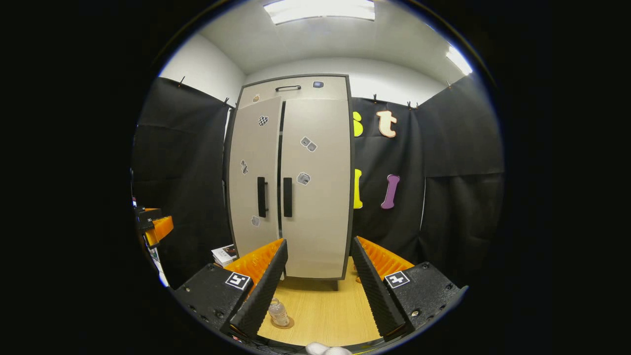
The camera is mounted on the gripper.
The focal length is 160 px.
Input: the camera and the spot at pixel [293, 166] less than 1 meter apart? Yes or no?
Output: Yes
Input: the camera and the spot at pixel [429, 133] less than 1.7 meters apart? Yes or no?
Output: Yes
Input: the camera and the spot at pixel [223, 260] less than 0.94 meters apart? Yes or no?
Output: Yes
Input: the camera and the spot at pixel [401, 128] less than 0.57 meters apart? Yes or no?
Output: No
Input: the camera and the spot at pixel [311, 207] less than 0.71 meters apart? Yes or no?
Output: Yes
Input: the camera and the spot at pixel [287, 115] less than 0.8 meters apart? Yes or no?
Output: Yes
